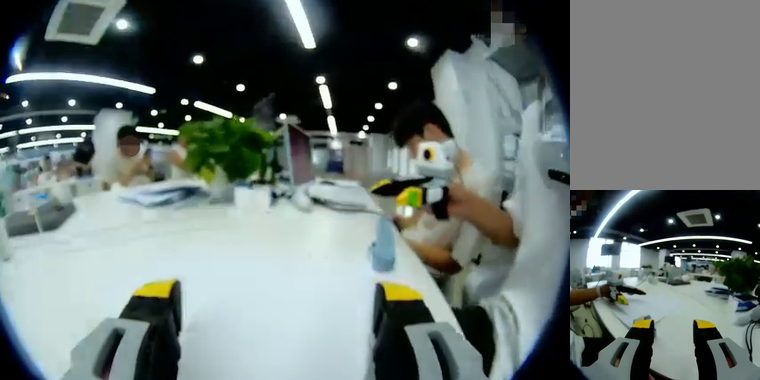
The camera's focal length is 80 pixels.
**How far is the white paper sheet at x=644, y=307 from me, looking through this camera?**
33 cm

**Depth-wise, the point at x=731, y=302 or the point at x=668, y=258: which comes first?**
The point at x=731, y=302

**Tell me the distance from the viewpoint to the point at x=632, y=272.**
455 cm

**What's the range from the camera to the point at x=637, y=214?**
211 cm

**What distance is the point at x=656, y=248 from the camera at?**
602 cm

